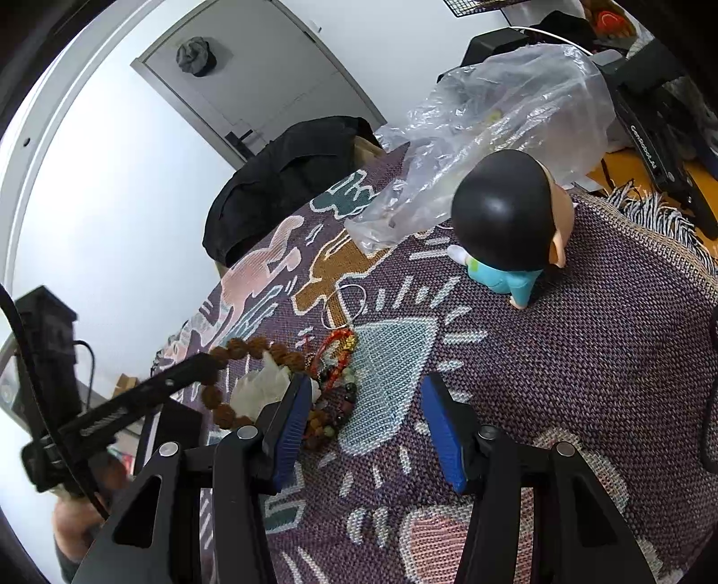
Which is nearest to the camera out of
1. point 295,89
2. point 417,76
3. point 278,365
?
point 278,365

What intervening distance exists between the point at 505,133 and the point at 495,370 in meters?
0.146

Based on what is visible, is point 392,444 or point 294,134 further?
point 294,134

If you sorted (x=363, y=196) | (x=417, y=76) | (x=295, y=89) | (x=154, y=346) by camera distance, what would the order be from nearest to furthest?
1. (x=363, y=196)
2. (x=417, y=76)
3. (x=295, y=89)
4. (x=154, y=346)

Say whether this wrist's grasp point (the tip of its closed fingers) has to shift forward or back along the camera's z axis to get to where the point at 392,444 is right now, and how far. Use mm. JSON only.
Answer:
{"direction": "forward", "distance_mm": 21}

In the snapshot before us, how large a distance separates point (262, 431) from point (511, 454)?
77 millimetres

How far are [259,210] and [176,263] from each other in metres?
1.370

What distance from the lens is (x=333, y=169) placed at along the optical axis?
52.8 centimetres

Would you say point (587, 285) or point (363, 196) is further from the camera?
point (363, 196)

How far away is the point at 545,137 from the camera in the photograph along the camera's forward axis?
11.9 centimetres

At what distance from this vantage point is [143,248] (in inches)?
54.30

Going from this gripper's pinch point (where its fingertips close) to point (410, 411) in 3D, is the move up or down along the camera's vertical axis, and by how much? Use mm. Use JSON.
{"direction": "down", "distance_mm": 25}

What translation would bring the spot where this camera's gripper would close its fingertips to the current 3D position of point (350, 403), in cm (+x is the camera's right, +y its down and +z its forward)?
(-1.0, 2.9, 5.7)

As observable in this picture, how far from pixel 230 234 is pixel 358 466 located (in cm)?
60.4

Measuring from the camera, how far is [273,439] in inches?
2.98

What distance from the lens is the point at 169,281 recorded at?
157.4cm

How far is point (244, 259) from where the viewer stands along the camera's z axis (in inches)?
17.87

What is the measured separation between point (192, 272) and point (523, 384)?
6.423 feet

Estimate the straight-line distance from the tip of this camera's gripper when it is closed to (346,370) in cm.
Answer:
7.5

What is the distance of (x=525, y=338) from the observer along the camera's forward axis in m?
0.137

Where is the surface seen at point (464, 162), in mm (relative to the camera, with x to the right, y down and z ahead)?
(64, -93, 151)

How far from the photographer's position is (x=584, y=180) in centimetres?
15.7

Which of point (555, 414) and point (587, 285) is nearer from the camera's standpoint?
point (555, 414)

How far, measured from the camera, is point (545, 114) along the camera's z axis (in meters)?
0.111

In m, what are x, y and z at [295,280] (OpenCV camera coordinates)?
(-0.088, -0.038, 0.354)

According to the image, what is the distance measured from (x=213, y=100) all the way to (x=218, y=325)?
57.69 inches

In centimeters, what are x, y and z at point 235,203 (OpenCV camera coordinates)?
(-31.3, -25.9, 59.0)
